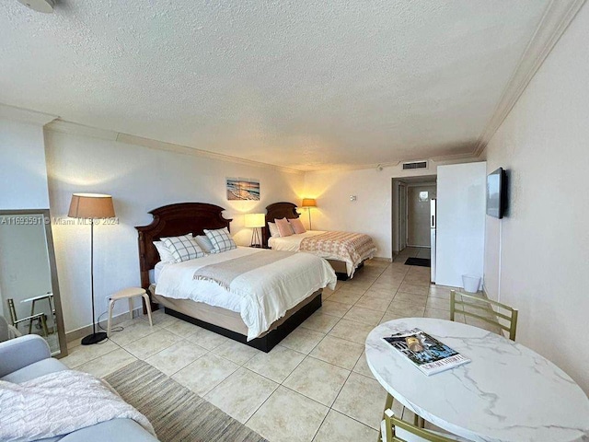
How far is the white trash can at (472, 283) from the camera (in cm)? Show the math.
Edges: (461, 280), (481, 280)
Physical size ~ 31.5 cm
Apparent size = 481 - 461 = 20 px
Focal length ~ 240 px
Depth = focal length * physical size / apparent size = 240 * 31.5 / 20 = 378.0 cm
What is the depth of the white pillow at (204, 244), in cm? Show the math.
Edges: (198, 235), (210, 253)
Physical size ~ 34.9 cm
Apparent size = sqrt((210 - 198)**2 + (253 - 235)**2) = 22 px
Depth = focal length * physical size / apparent size = 240 * 34.9 / 22 = 380.7 cm
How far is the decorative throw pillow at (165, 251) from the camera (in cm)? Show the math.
Edges: (156, 240), (169, 263)
Physical size ~ 35.8 cm
Apparent size = sqrt((169 - 156)**2 + (263 - 240)**2) = 26 px
Depth = focal length * physical size / apparent size = 240 * 35.8 / 26 = 330.5 cm
